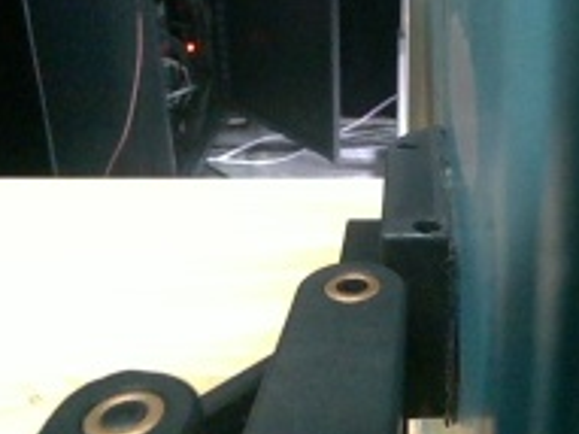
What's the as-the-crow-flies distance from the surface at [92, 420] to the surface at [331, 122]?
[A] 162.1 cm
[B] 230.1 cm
[A] 162.1 cm
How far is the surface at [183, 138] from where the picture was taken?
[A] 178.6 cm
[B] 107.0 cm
[A] 178.6 cm
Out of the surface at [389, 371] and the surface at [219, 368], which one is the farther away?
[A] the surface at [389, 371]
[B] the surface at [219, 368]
[B] the surface at [219, 368]
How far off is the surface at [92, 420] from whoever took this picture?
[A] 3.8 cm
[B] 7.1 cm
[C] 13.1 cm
[B] 7.1 cm
